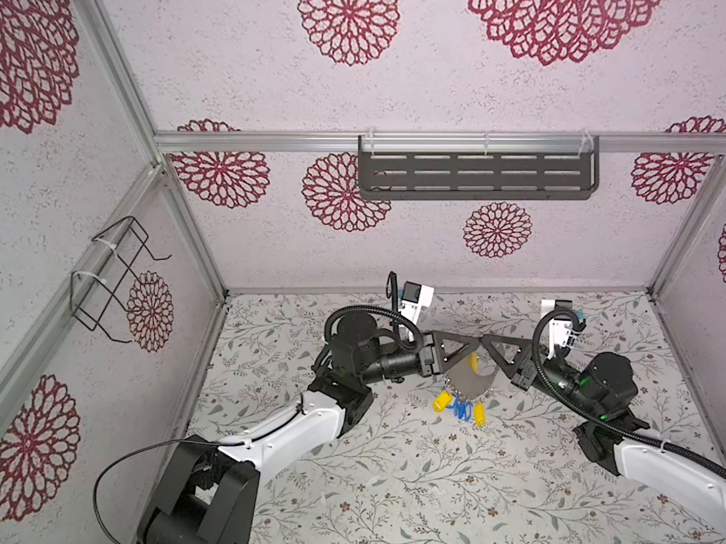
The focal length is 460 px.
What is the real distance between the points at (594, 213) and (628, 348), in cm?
33.7
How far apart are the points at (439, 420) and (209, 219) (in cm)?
72.5
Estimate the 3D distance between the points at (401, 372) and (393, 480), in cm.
30.9
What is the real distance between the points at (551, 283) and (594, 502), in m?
0.611
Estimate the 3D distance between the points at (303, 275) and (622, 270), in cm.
86.1
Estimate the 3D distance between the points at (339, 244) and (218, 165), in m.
0.319
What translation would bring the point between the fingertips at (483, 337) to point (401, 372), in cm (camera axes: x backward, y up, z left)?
4.3, -5.4, 13.1
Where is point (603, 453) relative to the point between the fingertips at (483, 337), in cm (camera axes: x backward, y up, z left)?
10.2, -16.2, -15.3
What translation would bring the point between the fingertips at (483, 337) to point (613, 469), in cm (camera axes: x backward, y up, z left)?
11.3, -18.1, -16.3
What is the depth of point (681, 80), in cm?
87.6
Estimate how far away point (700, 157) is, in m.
1.001
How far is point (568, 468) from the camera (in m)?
0.925
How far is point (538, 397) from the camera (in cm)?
103.2
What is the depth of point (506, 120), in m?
0.932
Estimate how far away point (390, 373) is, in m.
0.699
